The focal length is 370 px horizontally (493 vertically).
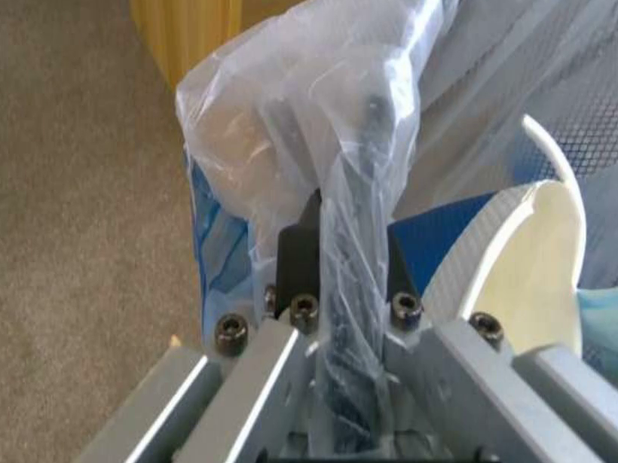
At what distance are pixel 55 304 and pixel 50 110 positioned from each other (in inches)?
11.02

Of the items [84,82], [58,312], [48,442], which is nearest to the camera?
[48,442]

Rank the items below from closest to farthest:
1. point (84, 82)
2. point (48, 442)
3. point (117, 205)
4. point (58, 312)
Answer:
point (48, 442) < point (58, 312) < point (117, 205) < point (84, 82)

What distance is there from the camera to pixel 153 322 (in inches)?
19.74

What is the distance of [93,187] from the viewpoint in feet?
1.855

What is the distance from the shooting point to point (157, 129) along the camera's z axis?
0.639 metres

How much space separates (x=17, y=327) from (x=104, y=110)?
30.8 cm

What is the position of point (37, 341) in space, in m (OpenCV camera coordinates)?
(-0.351, 0.107, 0.459)

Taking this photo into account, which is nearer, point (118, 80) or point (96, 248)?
point (96, 248)

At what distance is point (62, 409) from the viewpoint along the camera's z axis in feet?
1.429

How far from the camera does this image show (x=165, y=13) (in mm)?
580

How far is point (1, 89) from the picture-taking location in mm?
602

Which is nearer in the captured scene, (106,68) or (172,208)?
(172,208)

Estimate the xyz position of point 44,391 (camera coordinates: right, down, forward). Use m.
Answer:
(-0.327, 0.148, 0.439)

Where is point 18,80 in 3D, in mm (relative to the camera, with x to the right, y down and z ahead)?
(-511, -199, 618)

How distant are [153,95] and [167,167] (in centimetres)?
13.5

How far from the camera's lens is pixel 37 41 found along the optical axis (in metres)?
0.662

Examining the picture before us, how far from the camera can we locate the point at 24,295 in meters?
0.478

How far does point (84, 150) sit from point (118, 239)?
5.82 inches

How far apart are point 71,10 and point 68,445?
2.088 ft

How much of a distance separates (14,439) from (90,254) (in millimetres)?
192

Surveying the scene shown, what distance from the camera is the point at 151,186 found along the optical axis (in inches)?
23.20

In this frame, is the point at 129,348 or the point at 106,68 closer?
the point at 129,348
